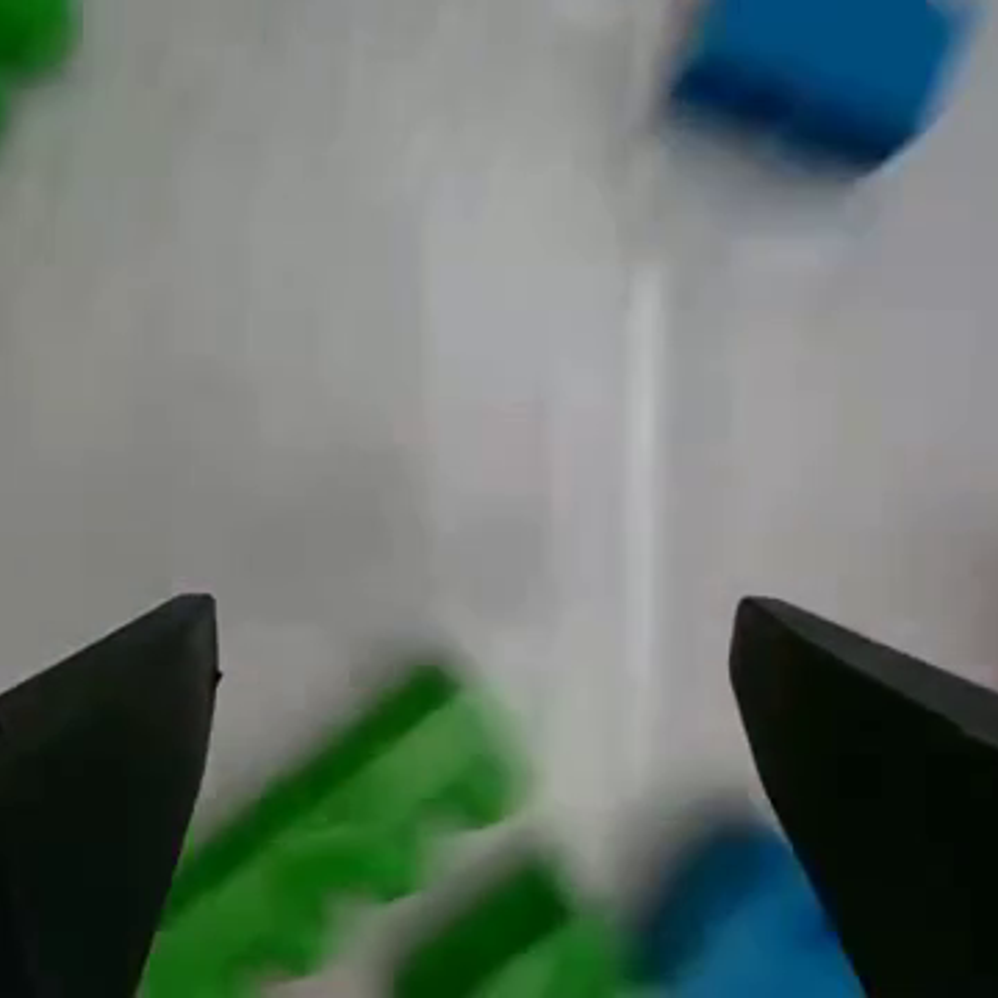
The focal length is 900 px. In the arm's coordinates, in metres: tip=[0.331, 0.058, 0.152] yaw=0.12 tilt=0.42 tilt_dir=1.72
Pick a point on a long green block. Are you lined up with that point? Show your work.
Long green block: at (336, 805)
Going straight down, the gripper lands at: (436, 592)
Gap right in the picture ~ -0.027 m
Gap up in the picture ~ -0.054 m
Picture right, in the arm's axes = (cos(yaw), sin(yaw)) = (cos(0.12), sin(0.12)) = (0.993, 0.120)
Picture up, in the arm's axes = (-sin(yaw), cos(yaw)) = (-0.120, 0.993)
Move = gap right * picture right + gap up * picture up = -0.027 * (0.993, 0.120) + (-0.054) * (-0.120, 0.993) = (-0.020, -0.057) m
Target = tip + move = (0.331, 0.058) + (-0.020, -0.057) = (0.311, 0.001) m
Distance to move = sqrt((-0.020)**2 + (-0.057)**2) = 0.060 m
Lined up (within 0.02 m)? 0.060 >= 0.02, so no
